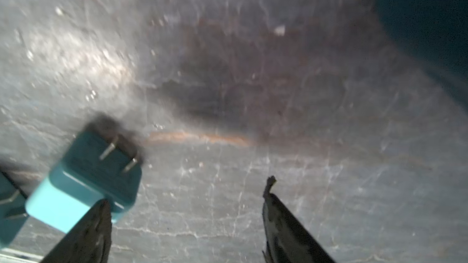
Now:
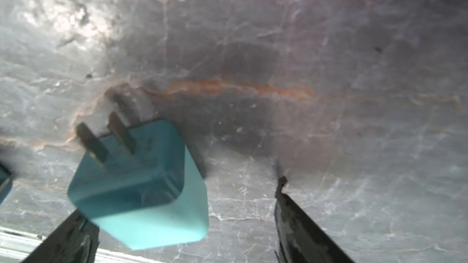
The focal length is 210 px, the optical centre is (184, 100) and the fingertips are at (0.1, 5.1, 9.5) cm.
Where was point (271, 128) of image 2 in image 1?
[223, 163]
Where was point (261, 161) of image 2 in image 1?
[220, 187]
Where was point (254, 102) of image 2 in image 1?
[208, 145]
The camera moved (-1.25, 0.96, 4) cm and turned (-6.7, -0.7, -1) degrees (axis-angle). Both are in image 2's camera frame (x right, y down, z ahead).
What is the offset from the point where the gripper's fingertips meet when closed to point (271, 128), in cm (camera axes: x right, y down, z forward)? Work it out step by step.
Match in image 1: (223, 163)
Lens distortion: small
Without the rotation = (223, 163) rotated by (6.7, 0.7, 1) degrees = (224, 138)
Parallax in x = 224 − 271 = -47 px
Pixels from centre = 224 − 184 = 40 px
Depth = (focal length × move right − pixels from centre × move ahead) / parallax = (210 × (-1.25) − 40 × 4) / (-47) = (-262.5 − 160) / (-47) = -422.5 / (-47) = 9.0 cm
Right of the camera = (x − centre x) × depth / focal length = (271 − 184) × 9.0 / 210 = 3.7 cm
Down from the camera = (y − centre y) × depth / focal length = (128 − 100) × 9.0 / 210 = 1.2 cm
From the fingertips = (right, down, depth) − fingertips = (3.7, 1.2, 9.0) − (0.1, 5.1, 9.5) = (3.6, -3.9, -0.5) cm
Between the fingers? no
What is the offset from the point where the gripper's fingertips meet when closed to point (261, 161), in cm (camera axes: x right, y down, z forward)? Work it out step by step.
Match in image 1: (220, 187)
Lens distortion: small
Without the rotation = (220, 187) rotated by (6.7, 0.7, 1) degrees = (220, 160)
Parallax in x = 220 − 261 = -41 px
Pixels from centre = 220 − 184 = 36 px
Depth = (focal length × move right − pixels from centre × move ahead) / parallax = (210 × (-1.25) − 36 × 4) / (-41) = (-262.5 − 144) / (-41) = -406.5 / (-41) = 9.9 cm
Right of the camera ≈ 3.6 cm
Down from the camera ≈ 2.7 cm
From the fingertips = (right, down, depth) − fingertips = (3.6, 2.7, 9.9) − (0.1, 5.1, 9.5) = (3.5, -2.4, 0.4) cm
Between the fingers? no
